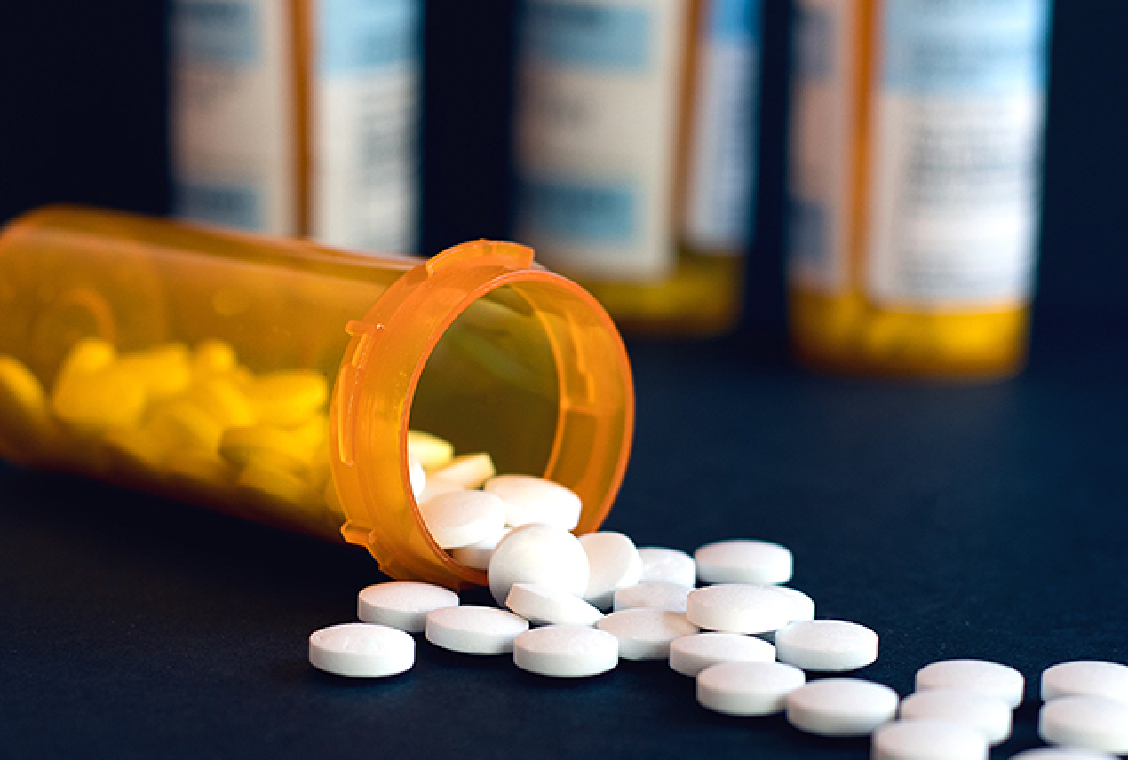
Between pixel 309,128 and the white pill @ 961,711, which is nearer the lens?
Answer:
Of the white pill @ 961,711 and pixel 309,128, the shallower in depth is the white pill @ 961,711.
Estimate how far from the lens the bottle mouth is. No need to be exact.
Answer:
The bottle mouth sits 26 cm from the camera.
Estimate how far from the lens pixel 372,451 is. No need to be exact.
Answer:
Pixel 372,451 appears at a camera distance of 22 cm.
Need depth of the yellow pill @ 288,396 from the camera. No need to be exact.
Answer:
From the viewpoint of this photo, the yellow pill @ 288,396 is 23 cm away.
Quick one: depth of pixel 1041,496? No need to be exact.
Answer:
Seen from the camera, pixel 1041,496 lies at a depth of 27 cm.
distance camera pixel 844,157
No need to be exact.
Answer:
The range from the camera to pixel 844,157 is 31 cm.
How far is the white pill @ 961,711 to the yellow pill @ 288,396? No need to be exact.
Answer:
A string stretched from the white pill @ 961,711 to the yellow pill @ 288,396 would measure 8 cm.
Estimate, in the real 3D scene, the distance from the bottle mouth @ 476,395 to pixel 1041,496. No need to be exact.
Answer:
The bottle mouth @ 476,395 and pixel 1041,496 are 7 cm apart.
